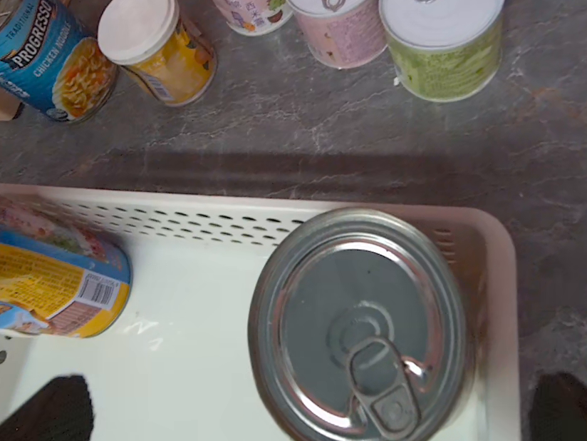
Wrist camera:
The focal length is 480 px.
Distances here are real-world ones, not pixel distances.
Find the distance between point [28, 56] and point [508, 221].
Answer: Around 0.362 m, point to point.
I'd like to know the distance between point [54, 359] and point [3, 337].
Answer: Close to 0.037 m.
Which object, point [3, 337] or point [531, 292], has more distance to the camera?
Answer: Point [3, 337] is the more distant one.
Measure point [528, 58] to point [37, 178], straight line.
Answer: Best guess: 0.413 m.
is point [28, 56] behind point [508, 221] depth-wise
Answer: yes
